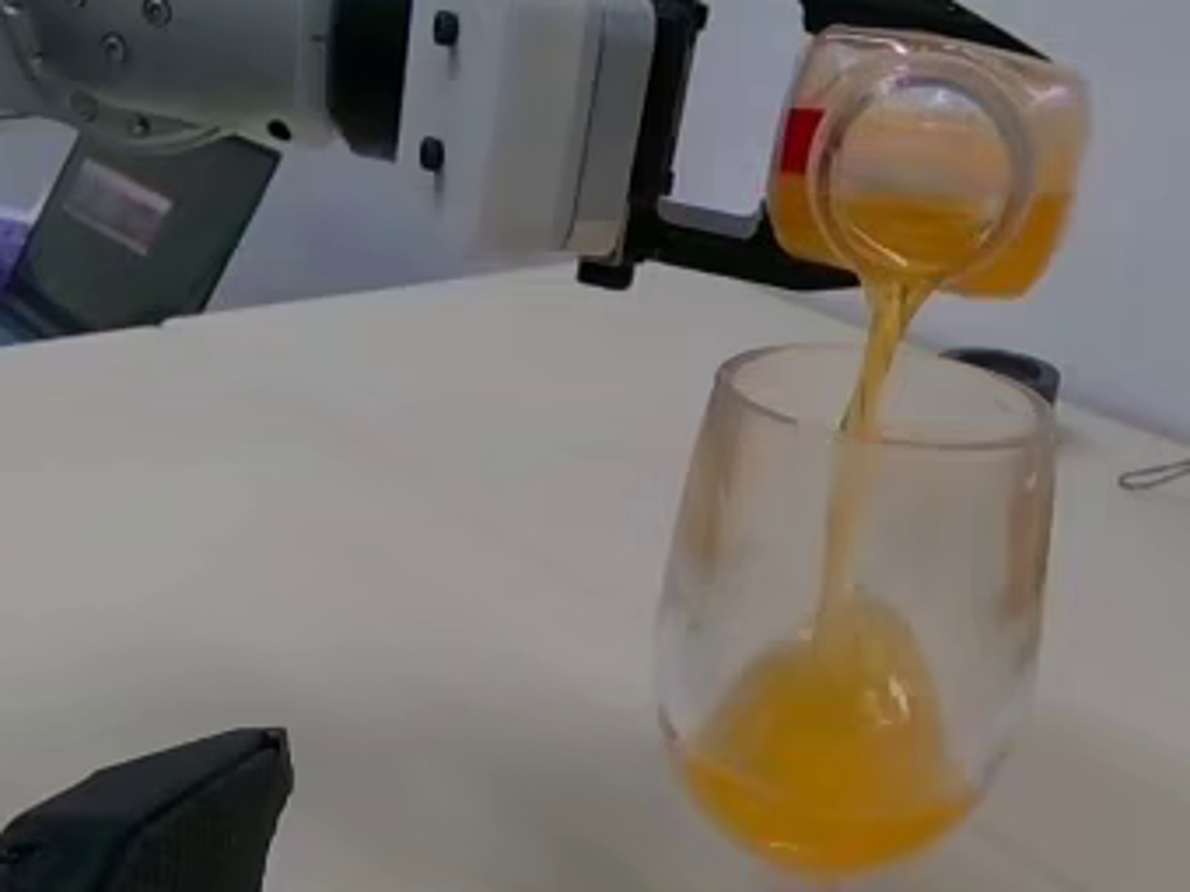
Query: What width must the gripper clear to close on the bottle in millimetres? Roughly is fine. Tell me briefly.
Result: Somewhere near 51 millimeters.
